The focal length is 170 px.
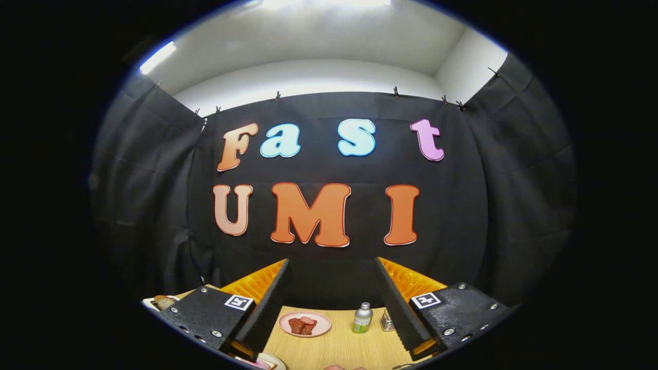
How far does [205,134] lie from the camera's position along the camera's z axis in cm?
92.6

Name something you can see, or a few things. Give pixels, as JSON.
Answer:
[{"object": "small bottle", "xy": [362, 317]}, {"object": "wooden bench", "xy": [339, 349]}]

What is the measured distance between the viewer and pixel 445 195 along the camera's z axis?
64.5cm

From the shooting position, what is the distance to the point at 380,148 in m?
0.726

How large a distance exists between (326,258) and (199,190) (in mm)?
934

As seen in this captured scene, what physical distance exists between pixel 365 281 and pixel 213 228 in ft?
2.957

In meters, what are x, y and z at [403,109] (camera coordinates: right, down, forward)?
(0.385, -0.522, 0.770)

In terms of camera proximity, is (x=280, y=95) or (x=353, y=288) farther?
(x=280, y=95)

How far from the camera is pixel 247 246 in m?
0.742

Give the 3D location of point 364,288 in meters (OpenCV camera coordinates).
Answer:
(0.132, 0.474, 0.604)

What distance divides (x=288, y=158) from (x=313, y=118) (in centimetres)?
28.5

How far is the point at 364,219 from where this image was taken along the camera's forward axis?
663mm

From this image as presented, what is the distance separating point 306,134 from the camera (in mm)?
801

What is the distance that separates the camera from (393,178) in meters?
0.687

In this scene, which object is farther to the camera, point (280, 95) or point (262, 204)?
point (280, 95)

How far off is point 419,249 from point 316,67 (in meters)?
1.656

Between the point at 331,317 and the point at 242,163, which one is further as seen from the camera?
the point at 242,163

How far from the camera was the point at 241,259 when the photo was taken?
741mm
